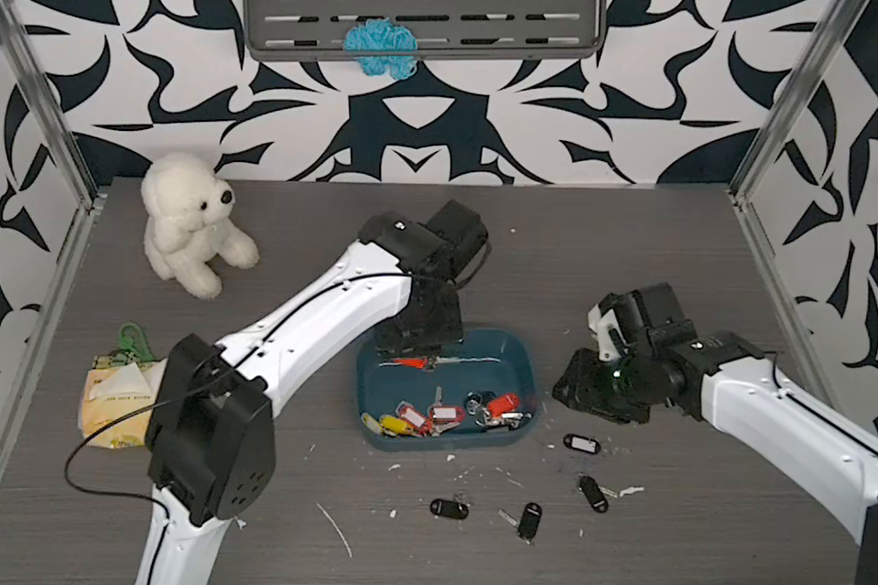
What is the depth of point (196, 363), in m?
0.517
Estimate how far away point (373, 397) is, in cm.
96.4
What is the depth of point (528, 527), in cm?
86.0
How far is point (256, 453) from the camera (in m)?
0.521
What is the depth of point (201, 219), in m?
0.981
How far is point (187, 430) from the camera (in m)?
0.542
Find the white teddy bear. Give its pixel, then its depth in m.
(189, 229), 0.979 m
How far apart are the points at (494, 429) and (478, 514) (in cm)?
11.3
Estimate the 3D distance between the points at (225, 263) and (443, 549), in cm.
53.6
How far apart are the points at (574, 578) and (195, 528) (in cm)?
50.0
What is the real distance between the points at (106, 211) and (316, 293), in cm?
76.3
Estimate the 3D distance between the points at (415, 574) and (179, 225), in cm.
55.0
